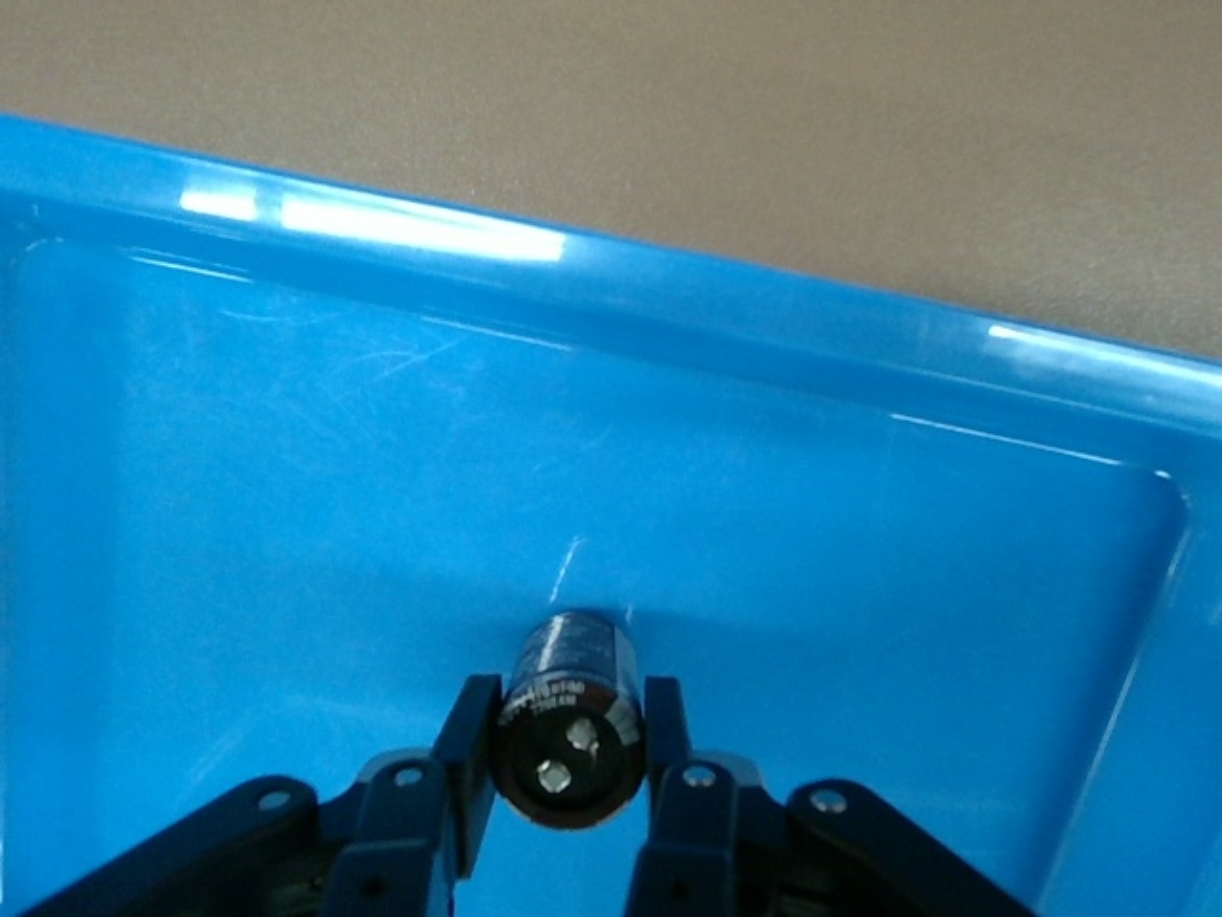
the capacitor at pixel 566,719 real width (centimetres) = 3
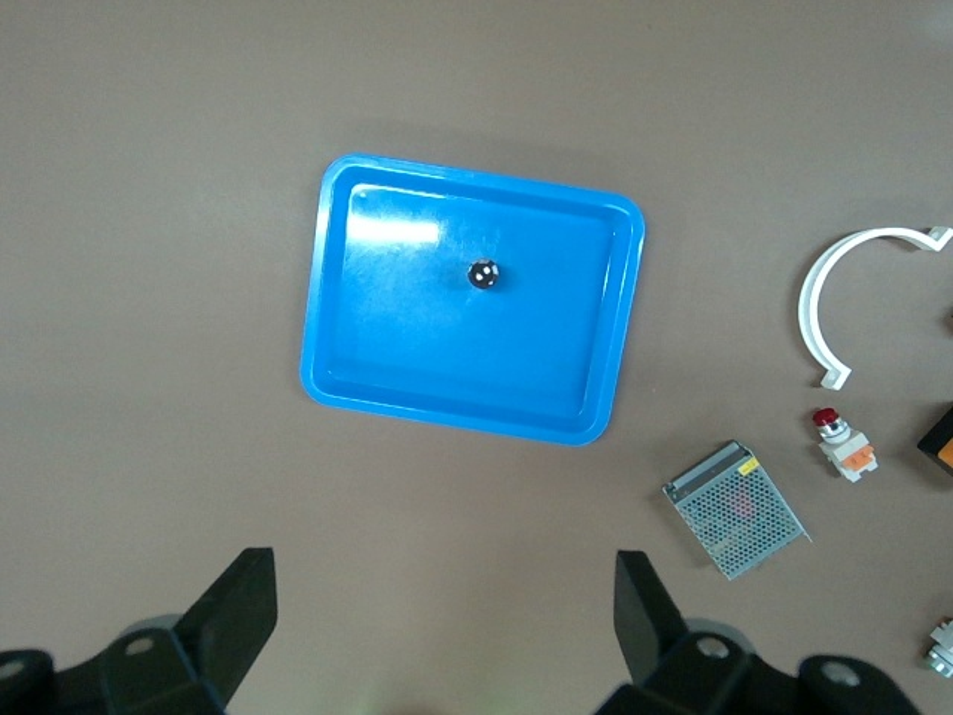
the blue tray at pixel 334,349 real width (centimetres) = 34
